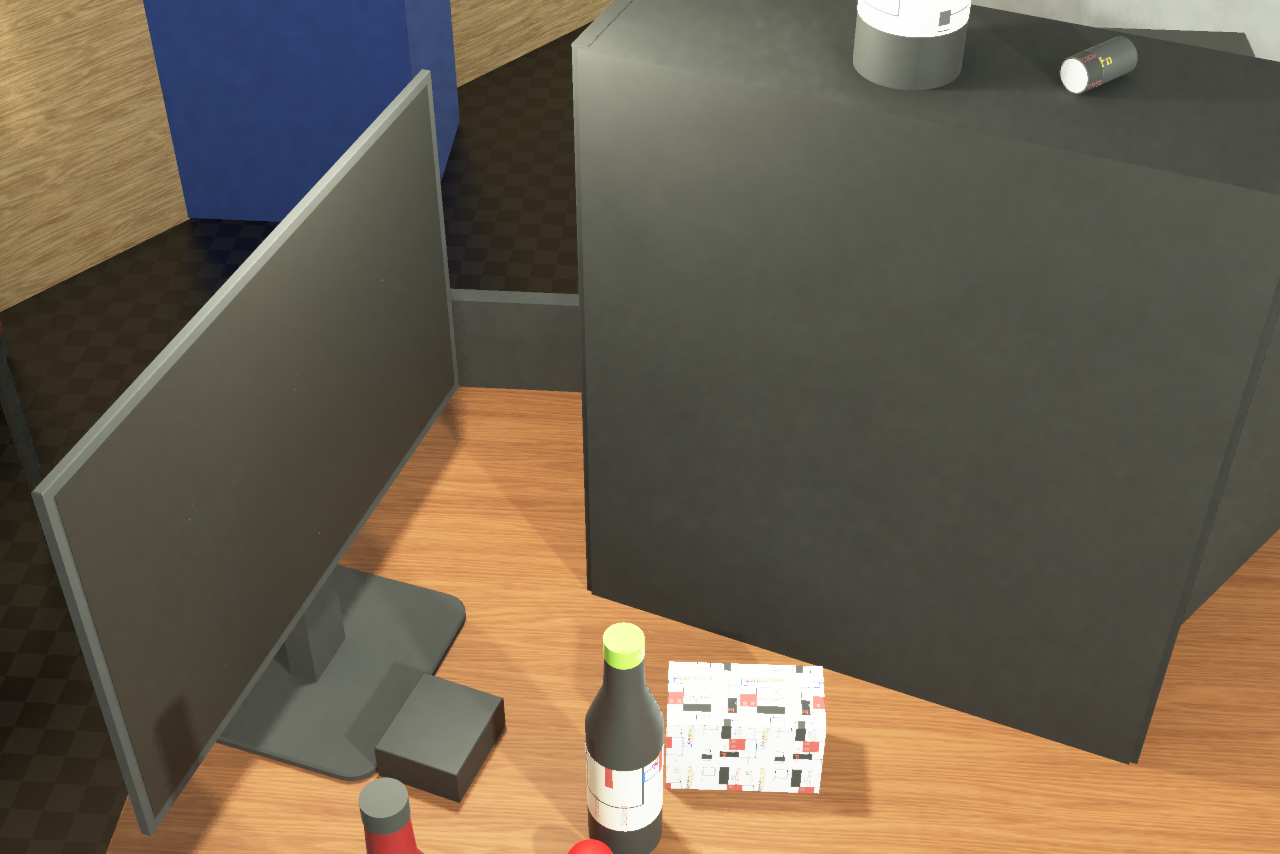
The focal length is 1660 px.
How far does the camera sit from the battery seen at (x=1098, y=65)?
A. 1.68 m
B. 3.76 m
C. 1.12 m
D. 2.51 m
C. 1.12 m

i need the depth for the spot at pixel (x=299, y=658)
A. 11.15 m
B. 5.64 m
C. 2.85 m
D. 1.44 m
D. 1.44 m

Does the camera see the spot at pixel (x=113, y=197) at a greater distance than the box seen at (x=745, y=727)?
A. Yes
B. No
A. Yes

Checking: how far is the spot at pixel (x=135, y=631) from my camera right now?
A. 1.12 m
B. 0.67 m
A. 1.12 m

